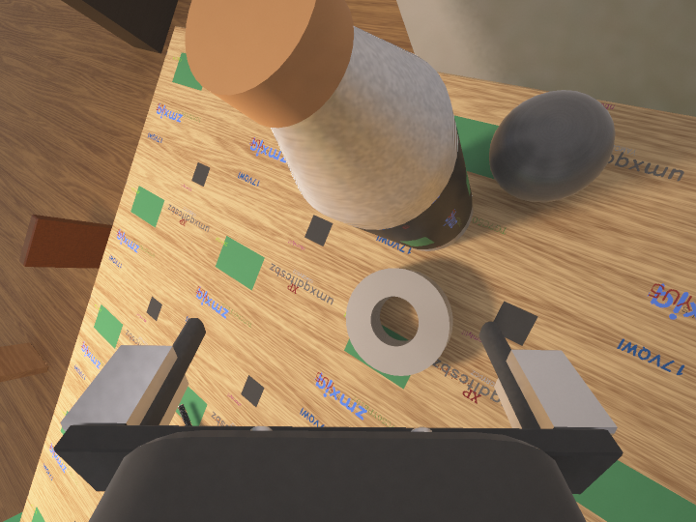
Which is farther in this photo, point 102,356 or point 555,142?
point 102,356

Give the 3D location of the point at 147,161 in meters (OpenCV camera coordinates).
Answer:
(-0.226, -0.112, 0.346)

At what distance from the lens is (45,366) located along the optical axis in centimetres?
164.6

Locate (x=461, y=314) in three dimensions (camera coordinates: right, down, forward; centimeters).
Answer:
(7.4, 3.5, 19.9)

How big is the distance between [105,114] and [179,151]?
67.67 inches

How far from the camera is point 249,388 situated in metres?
0.27

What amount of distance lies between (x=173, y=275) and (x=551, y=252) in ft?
1.09

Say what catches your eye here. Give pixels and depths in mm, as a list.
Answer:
- bottle (360, 133): 72 mm
- ball (552, 146): 137 mm
- bolt (184, 415): 290 mm

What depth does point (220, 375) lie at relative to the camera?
0.932 feet

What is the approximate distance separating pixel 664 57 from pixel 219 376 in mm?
838

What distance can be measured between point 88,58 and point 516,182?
2338mm

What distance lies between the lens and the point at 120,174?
1466mm

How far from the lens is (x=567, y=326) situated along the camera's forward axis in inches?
6.89

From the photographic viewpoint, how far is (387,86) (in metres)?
0.07

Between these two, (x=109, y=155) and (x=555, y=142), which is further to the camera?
(x=109, y=155)

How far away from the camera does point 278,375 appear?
0.26m

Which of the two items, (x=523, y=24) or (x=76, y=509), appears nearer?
(x=76, y=509)

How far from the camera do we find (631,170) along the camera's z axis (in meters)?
0.17
